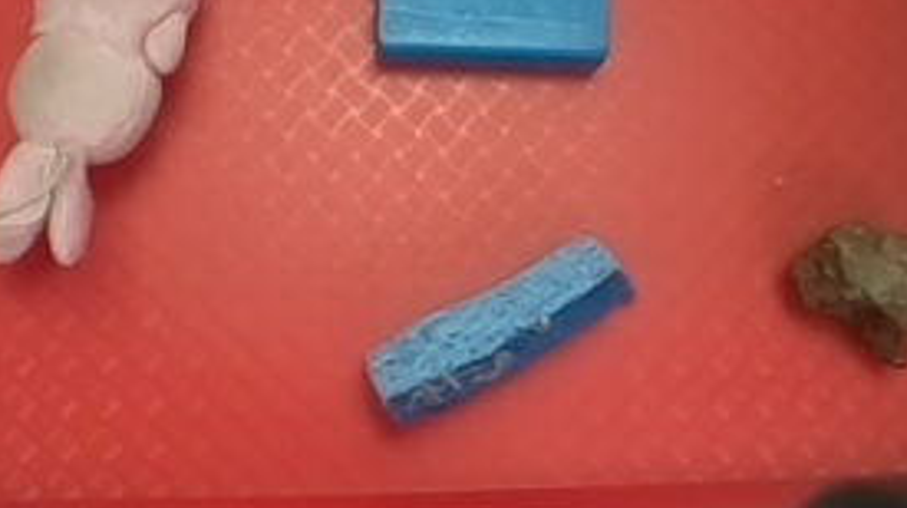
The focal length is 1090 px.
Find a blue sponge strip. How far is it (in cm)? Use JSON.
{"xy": [499, 324], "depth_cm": 28.3}
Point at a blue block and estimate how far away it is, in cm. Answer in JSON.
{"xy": [493, 4], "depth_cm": 29.7}
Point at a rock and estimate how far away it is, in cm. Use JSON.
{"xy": [869, 288], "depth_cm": 28.2}
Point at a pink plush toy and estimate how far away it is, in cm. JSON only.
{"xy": [97, 67], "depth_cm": 28.0}
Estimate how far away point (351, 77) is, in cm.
30.4
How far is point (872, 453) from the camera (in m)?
0.291
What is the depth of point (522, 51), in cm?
29.7
